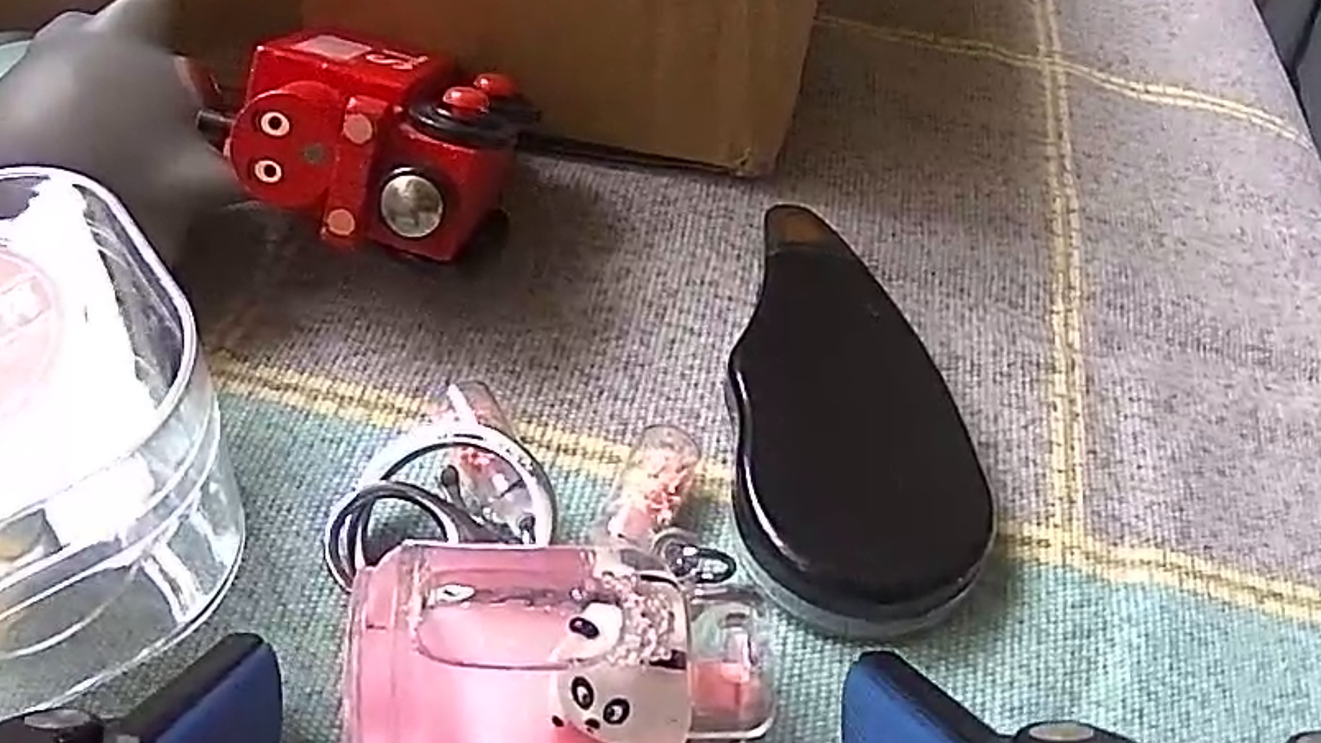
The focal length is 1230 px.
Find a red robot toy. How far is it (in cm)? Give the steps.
Pixel: (388, 147)
Endpoints: (235, 114), (507, 180)
Size in pixels = √((507 - 235)² + (180 - 114)²) = 280 px
Real size ≈ 4.7 cm
Depth = focal length · real size / size in pixels = 1230 · 4.7 / 280 = 20.6 cm
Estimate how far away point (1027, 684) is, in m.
0.17
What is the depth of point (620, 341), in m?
0.21
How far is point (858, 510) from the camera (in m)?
0.17
